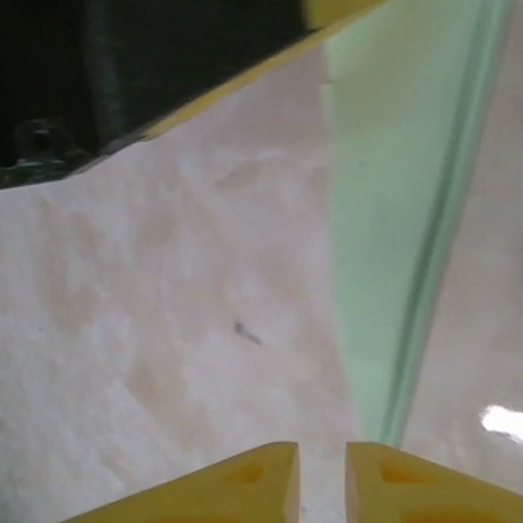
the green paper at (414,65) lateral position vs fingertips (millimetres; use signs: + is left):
-19
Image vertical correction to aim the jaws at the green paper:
up
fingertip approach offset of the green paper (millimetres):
63
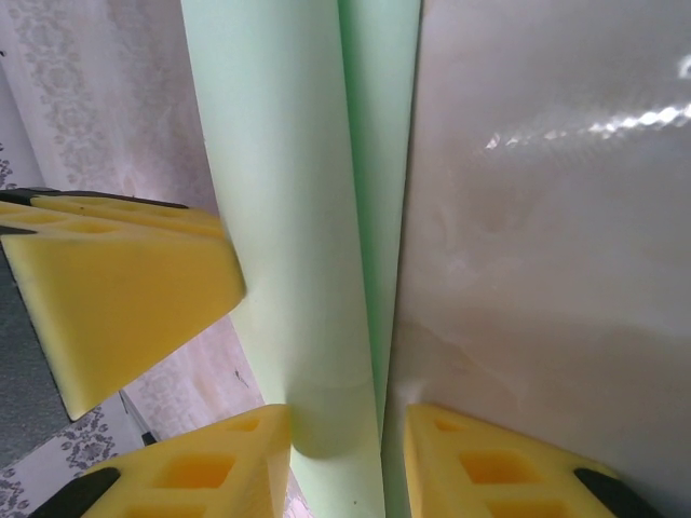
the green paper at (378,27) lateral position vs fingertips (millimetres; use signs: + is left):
-5
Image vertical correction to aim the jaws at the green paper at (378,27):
up
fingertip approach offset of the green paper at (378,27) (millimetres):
8
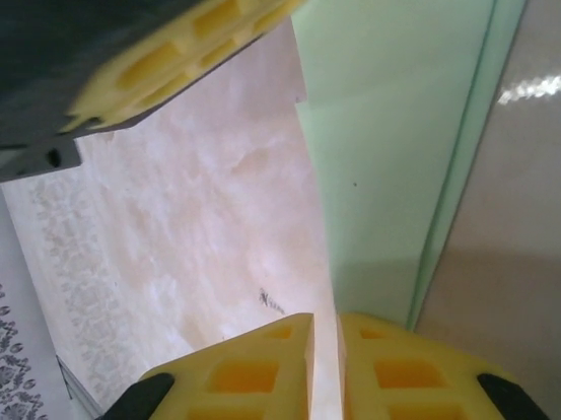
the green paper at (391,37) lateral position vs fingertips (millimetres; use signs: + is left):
-12
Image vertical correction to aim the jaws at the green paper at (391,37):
up
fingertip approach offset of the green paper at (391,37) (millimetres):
11
